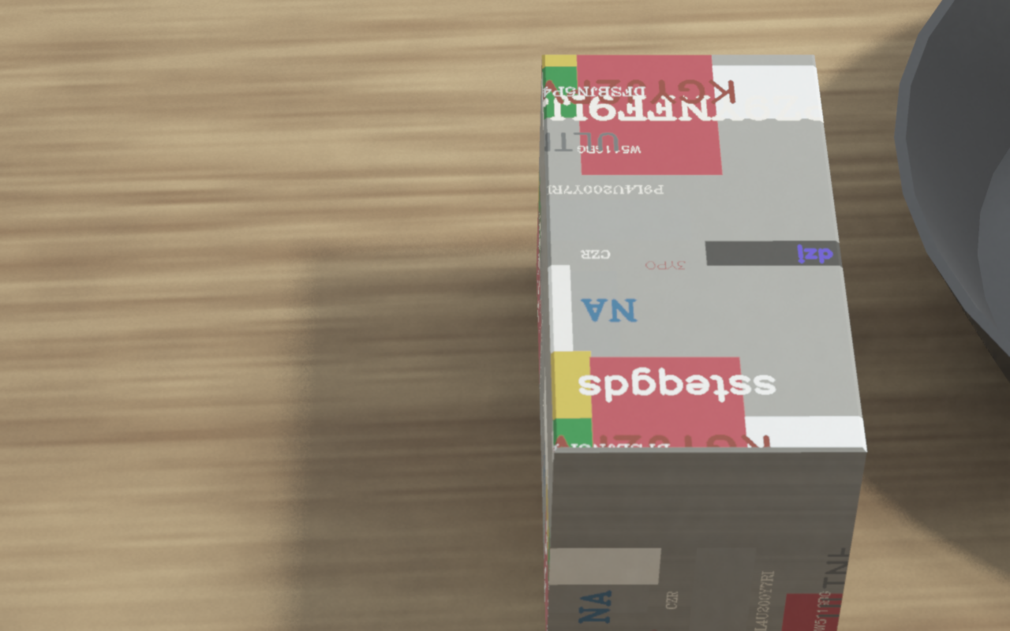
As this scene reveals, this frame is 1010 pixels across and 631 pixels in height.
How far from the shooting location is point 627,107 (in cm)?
66.4

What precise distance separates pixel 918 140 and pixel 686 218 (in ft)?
0.334

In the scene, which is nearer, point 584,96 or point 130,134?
point 584,96

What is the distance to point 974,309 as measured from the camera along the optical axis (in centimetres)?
66.3

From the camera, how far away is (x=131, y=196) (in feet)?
2.463

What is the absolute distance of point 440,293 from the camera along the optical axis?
28.61 inches

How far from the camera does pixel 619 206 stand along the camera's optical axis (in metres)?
0.641

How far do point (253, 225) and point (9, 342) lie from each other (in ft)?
0.247

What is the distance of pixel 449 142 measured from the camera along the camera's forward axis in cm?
76.7

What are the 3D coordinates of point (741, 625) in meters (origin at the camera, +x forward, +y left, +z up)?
(0.637, -0.055, -0.072)

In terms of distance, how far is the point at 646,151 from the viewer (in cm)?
65.4

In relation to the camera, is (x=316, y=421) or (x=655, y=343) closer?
(x=655, y=343)

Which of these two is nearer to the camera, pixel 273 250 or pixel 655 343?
pixel 655 343

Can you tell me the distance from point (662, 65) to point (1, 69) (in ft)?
0.705

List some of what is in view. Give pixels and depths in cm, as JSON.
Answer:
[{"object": "box", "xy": [692, 347], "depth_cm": 61.1}]

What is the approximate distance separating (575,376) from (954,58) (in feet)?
0.630

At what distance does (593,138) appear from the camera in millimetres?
657

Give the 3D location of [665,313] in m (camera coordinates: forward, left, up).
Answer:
(0.618, -0.036, 0.000)
